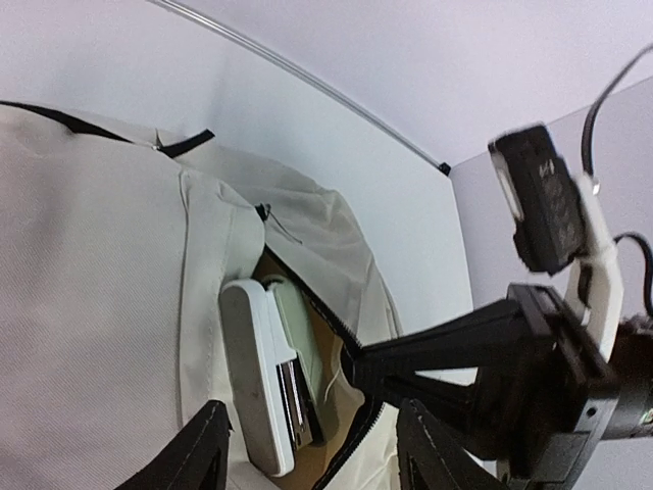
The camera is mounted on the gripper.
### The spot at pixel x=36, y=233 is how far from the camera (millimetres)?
The spot at pixel x=36, y=233 sits about 128 mm away.

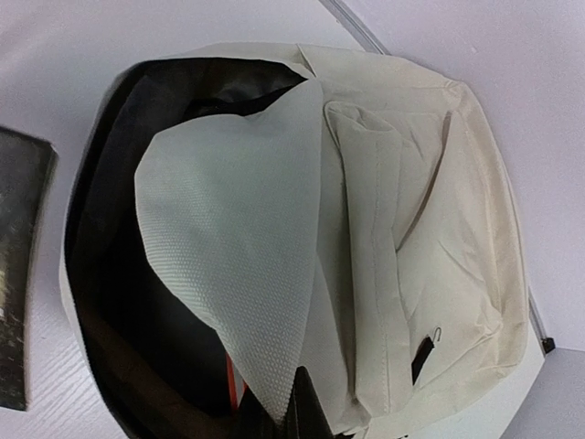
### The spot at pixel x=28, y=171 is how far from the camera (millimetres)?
The spot at pixel x=28, y=171 sits about 208 mm away.

